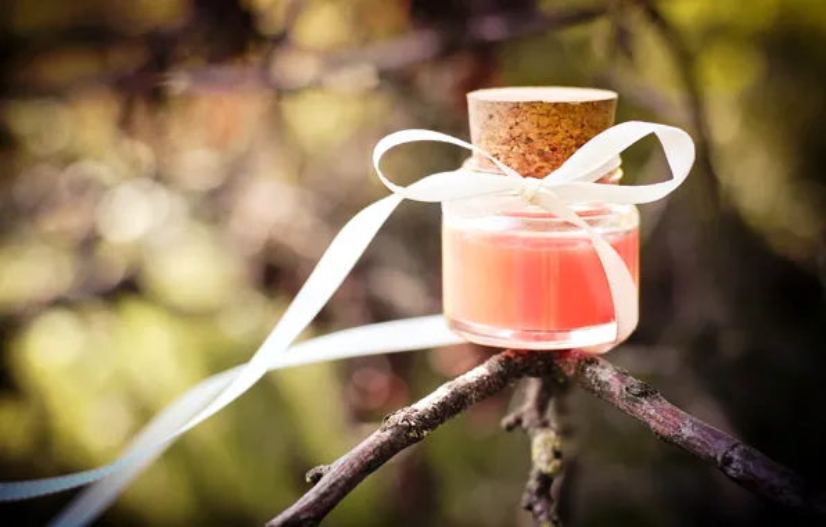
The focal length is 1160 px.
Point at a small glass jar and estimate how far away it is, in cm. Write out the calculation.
Location: (532, 275)
Edges: (444, 282), (638, 268)
Size in pixels = sqrt((638 - 444)**2 + (282 - 268)**2) = 195 px
True size ~ 4.1 cm
Depth = focal length * true size / size in pixels = 1160 * 4.1 / 195 = 24.4 cm
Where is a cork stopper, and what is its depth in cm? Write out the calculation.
Location: (535, 125)
Edges: (470, 136), (614, 111)
Size in pixels = sqrt((614 - 470)**2 + (136 - 111)**2) = 146 px
True size ~ 3.0 cm
Depth = focal length * true size / size in pixels = 1160 * 3.0 / 146 = 23.8 cm
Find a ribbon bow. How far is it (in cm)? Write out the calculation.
Location: (559, 193)
Edges: (373, 160), (664, 196)
Size in pixels = sqrt((664 - 373)**2 + (196 - 160)**2) = 293 px
True size ~ 5.9 cm
Depth = focal length * true size / size in pixels = 1160 * 5.9 / 293 = 23.4 cm
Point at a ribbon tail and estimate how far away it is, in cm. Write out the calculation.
Location: (611, 272)
Edges: (546, 190), (634, 329)
Size in pixels = sqrt((634 - 546)**2 + (329 - 190)**2) = 165 px
True size ~ 3.4 cm
Depth = focal length * true size / size in pixels = 1160 * 3.4 / 165 = 23.9 cm
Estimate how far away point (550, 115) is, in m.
0.238
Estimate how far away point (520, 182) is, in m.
0.234
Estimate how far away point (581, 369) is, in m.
0.243
